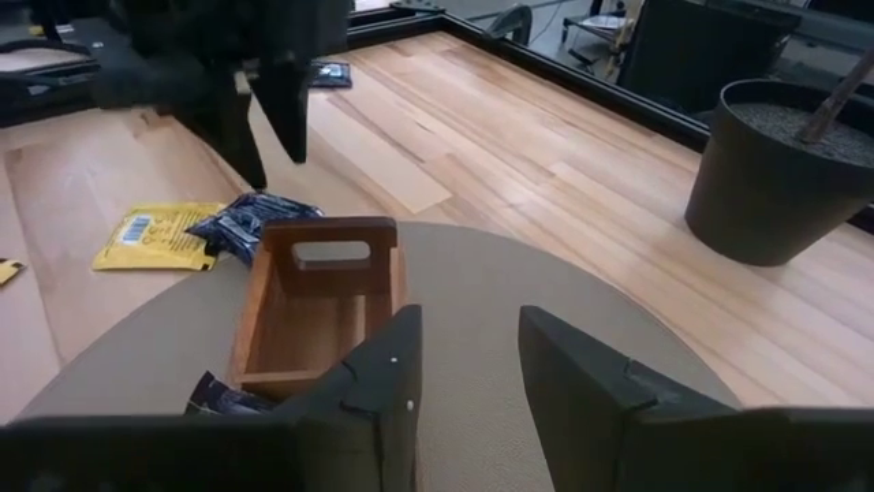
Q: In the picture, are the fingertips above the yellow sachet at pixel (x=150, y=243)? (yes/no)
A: No.
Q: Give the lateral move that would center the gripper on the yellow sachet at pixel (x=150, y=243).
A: Looks like 7.9 inches to the left.
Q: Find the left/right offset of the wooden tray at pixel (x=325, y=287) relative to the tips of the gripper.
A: That's 2.9 inches to the left.
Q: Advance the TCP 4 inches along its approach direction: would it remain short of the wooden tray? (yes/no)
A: Yes.
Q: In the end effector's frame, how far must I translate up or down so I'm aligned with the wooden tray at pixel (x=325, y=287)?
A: It's 2.2 inches down.
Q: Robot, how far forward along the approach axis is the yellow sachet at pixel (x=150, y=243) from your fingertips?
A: Estimated 7.1 inches.
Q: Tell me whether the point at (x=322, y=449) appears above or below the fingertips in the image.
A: The point at (x=322, y=449) appears below the fingertips in the image.
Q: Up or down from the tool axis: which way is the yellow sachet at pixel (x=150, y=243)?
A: Move the gripper down.
